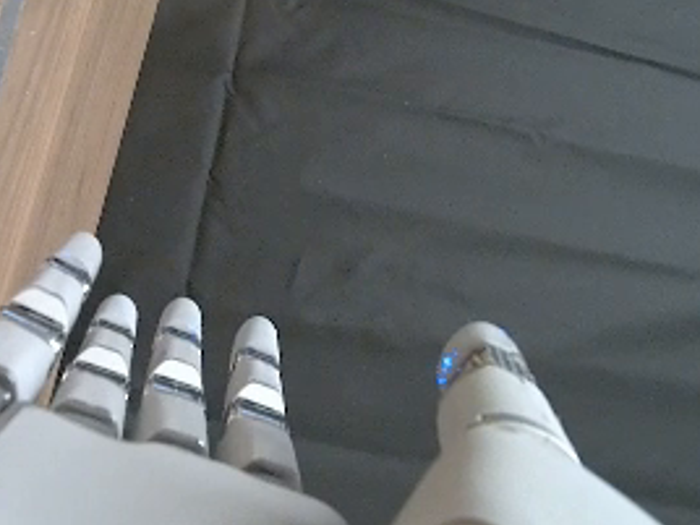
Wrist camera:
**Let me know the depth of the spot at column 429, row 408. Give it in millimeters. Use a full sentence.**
The spot at column 429, row 408 is at a depth of 538 mm.

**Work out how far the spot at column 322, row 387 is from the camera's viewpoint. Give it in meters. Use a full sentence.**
Looking through the camera, the spot at column 322, row 387 is about 0.51 m away.

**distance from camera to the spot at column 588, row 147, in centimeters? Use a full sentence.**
The spot at column 588, row 147 sits 59 cm from the camera.

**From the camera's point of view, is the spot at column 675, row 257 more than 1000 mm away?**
no

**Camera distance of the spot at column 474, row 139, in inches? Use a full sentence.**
The estimated depth of the spot at column 474, row 139 from the camera is 22 in.

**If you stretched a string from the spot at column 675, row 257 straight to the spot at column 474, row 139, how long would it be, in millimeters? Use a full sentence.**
Measured point to point, the spot at column 675, row 257 and the spot at column 474, row 139 are 213 mm apart.

